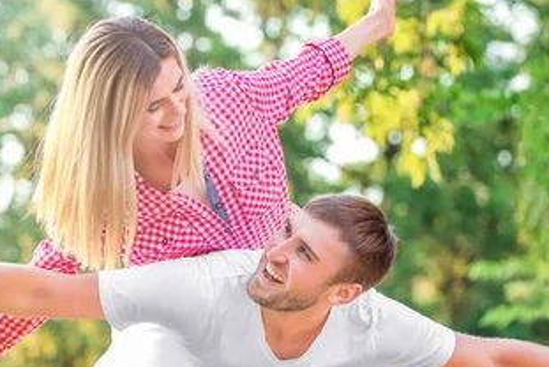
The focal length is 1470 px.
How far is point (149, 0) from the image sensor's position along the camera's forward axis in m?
19.4

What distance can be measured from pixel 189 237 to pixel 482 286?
17341 millimetres

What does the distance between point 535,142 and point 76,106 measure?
6.12 metres

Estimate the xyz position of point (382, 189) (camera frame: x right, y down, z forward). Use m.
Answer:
(1.46, 0.08, 19.94)

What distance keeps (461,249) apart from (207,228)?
58.2 ft

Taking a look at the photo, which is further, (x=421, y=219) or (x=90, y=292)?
(x=421, y=219)

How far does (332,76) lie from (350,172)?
1553cm

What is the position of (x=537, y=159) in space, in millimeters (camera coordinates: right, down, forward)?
(1781, -161, 9933)

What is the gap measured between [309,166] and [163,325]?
15941 millimetres

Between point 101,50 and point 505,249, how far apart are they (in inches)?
685

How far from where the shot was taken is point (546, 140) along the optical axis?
9421 mm

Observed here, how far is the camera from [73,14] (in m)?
19.7

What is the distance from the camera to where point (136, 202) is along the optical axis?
3696mm

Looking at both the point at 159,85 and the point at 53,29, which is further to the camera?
the point at 53,29

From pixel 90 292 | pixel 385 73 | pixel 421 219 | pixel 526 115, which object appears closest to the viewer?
pixel 90 292

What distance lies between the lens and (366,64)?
7.28 metres

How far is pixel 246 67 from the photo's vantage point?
19067mm

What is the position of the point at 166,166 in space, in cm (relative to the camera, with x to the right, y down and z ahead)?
(-28, -4, 382)

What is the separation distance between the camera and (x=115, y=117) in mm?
3641

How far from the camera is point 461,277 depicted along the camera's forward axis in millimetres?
21597

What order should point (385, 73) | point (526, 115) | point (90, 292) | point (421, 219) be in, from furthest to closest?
point (421, 219), point (526, 115), point (385, 73), point (90, 292)

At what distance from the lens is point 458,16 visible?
7.40 m
